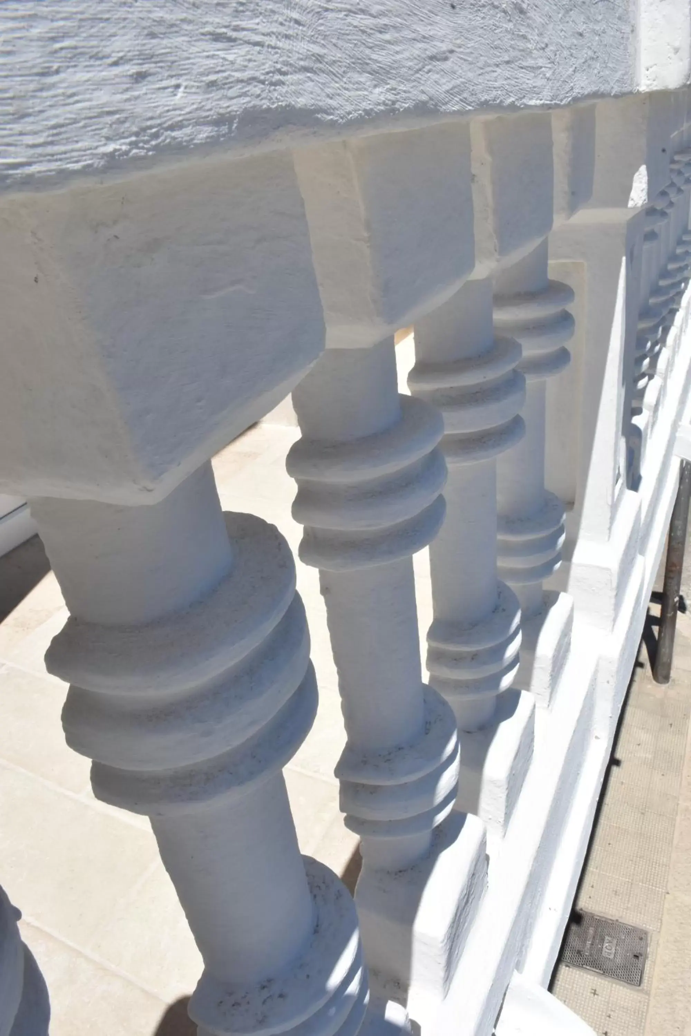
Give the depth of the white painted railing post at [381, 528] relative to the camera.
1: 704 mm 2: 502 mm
1

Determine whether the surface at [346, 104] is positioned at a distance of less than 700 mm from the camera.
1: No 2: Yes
2

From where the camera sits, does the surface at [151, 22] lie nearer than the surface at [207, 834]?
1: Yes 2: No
1

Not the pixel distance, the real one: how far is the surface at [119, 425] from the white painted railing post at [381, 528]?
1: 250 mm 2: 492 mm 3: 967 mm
1

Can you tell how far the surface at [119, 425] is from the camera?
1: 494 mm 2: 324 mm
1

